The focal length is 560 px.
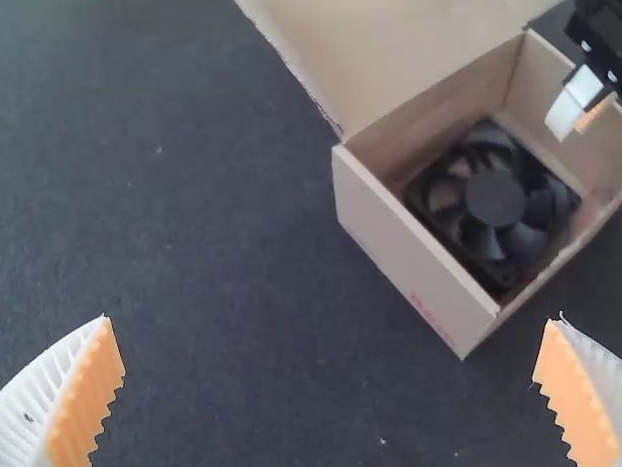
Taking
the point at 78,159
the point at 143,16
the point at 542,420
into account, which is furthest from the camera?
the point at 143,16

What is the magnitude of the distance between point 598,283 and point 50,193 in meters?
0.428

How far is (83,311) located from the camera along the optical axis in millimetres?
361

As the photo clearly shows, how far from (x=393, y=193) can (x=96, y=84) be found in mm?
291

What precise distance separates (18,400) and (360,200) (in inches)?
9.65

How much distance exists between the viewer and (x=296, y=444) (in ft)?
1.034

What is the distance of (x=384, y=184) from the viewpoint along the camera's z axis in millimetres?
376

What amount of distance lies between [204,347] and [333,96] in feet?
0.576

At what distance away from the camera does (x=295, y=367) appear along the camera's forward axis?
1.107 ft

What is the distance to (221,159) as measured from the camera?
411mm

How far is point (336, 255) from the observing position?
0.370 m

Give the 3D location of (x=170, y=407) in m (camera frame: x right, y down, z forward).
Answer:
(-0.090, 0.110, 0.329)

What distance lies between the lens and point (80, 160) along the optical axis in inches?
16.61

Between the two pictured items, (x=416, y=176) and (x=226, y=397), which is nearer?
(x=226, y=397)

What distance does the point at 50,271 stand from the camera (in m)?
0.377

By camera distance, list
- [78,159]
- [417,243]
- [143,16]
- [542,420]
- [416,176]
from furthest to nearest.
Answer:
[143,16]
[78,159]
[416,176]
[542,420]
[417,243]

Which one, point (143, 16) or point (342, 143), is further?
point (143, 16)

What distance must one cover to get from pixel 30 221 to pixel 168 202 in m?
0.126

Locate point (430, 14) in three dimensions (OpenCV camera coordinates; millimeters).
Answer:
(74, -137, 316)

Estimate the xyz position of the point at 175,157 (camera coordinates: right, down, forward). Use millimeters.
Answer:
(-104, -58, 415)

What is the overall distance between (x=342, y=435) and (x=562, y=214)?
0.200 meters

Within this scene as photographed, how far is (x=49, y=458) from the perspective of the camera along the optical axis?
0.083 meters

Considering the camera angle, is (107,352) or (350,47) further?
(350,47)
